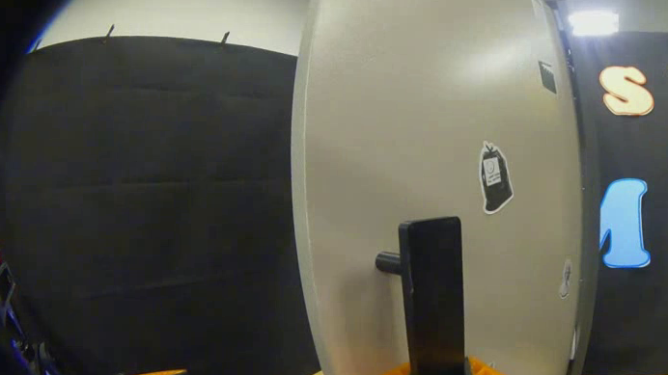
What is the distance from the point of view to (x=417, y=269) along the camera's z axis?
107 mm

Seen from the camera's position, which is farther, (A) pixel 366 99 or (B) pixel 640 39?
(B) pixel 640 39

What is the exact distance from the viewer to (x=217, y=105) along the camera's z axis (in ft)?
3.248

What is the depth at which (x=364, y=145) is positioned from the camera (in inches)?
5.74

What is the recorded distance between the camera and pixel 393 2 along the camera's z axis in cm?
16.4

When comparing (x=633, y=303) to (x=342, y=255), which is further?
(x=633, y=303)

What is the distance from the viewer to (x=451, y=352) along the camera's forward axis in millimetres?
109

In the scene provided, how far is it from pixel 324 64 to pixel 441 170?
3.73 inches

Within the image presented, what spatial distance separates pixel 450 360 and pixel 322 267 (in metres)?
0.073

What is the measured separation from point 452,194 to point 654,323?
945 millimetres

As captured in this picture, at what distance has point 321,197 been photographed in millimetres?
133

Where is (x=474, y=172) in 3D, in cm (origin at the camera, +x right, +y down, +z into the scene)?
(9.1, -1.3, 18.7)

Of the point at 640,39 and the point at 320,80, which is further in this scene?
the point at 640,39

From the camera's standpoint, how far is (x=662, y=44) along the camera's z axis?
0.517m

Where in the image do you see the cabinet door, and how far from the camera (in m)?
(439, 158), 0.171 m

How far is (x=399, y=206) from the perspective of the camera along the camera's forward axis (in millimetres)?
152

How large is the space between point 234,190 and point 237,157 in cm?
12.2

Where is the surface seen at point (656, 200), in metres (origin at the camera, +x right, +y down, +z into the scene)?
(0.887, 0.005, 0.512)
